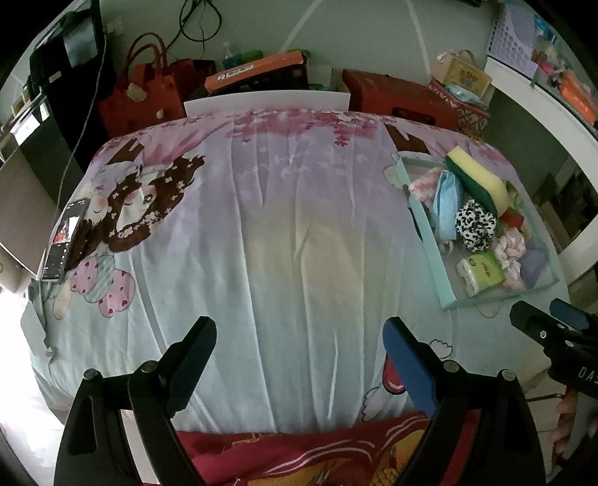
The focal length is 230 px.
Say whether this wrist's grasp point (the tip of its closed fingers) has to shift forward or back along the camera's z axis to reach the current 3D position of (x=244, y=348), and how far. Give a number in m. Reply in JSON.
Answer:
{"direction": "forward", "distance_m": 0.062}

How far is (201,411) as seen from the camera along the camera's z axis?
16.0cm

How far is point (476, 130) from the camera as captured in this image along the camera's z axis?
1.782 feet

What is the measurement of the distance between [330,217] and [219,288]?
152mm

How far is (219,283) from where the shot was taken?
0.737 ft

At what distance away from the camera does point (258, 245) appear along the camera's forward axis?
0.25 m

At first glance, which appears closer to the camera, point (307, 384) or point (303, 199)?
point (307, 384)

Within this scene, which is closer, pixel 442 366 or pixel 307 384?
pixel 442 366

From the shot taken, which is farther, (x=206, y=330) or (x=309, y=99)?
(x=309, y=99)

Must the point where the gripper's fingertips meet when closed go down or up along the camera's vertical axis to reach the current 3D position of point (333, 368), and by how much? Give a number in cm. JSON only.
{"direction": "down", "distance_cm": 6.4}

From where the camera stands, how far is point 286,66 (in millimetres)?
375

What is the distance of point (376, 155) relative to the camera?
1.153ft

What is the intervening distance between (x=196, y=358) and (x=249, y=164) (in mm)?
302

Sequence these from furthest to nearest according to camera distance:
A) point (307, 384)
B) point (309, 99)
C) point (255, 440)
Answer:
point (309, 99)
point (307, 384)
point (255, 440)

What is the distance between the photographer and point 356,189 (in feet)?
0.99

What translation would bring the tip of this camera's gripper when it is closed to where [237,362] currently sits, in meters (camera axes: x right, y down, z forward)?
(-0.054, 0.060, 0.055)

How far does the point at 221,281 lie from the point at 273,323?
0.227 feet

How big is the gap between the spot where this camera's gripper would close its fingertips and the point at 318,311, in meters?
0.09

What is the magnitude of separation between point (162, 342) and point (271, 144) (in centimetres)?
33.5

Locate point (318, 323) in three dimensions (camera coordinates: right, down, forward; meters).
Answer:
(0.019, 0.062, 0.207)

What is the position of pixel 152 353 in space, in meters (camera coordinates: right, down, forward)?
(-0.146, 0.097, 0.183)

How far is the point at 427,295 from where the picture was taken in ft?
0.73

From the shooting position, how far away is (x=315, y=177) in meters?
0.31

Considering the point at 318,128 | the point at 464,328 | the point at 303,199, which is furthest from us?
the point at 318,128

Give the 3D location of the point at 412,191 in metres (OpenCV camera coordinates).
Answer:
(0.143, -0.082, 0.255)

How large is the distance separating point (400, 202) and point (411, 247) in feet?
0.25
